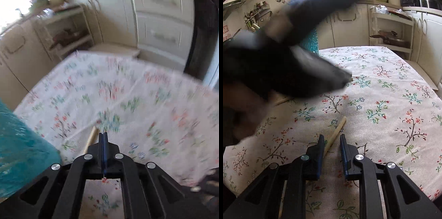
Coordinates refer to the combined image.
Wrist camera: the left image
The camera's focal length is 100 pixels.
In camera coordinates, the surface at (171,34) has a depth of 36.3 cm.
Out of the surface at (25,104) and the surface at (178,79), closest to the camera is the surface at (178,79).
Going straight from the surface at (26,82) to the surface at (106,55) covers 88.1 cm.
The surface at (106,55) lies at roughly 27.6 cm from the camera.
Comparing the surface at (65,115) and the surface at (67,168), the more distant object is the surface at (65,115).
